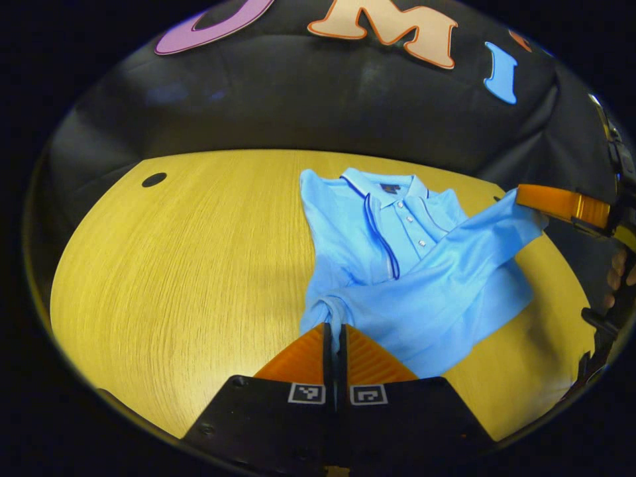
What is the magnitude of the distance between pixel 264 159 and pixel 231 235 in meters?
0.227

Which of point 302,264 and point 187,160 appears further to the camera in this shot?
point 187,160

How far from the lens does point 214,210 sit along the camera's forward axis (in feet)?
0.850

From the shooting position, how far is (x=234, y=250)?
0.708ft

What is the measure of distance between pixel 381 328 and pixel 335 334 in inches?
1.94

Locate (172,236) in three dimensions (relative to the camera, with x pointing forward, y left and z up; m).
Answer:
(0.218, 0.181, 0.003)

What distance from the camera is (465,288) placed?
186 millimetres

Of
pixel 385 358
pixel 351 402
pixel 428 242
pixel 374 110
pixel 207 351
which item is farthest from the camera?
pixel 374 110

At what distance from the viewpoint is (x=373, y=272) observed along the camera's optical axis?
0.665 feet

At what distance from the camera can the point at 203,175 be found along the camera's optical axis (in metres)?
0.323

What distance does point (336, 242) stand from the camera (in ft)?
0.718

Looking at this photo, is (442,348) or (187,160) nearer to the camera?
(442,348)

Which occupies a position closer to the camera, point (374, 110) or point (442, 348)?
point (442, 348)

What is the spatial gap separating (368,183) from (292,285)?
222 mm

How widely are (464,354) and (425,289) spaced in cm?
8.9

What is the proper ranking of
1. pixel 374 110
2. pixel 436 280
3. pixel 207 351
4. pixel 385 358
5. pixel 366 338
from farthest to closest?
1. pixel 374 110
2. pixel 436 280
3. pixel 207 351
4. pixel 366 338
5. pixel 385 358

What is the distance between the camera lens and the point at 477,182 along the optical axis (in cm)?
48.0

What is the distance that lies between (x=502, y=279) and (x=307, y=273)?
258mm

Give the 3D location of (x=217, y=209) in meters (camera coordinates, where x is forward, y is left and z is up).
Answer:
(0.261, 0.136, 0.044)

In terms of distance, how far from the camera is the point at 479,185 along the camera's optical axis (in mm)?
468

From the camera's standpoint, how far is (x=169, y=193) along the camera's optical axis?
10.97 inches

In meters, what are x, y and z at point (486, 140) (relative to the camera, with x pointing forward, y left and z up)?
(0.389, -0.459, 0.319)

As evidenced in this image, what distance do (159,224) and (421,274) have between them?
32.8cm
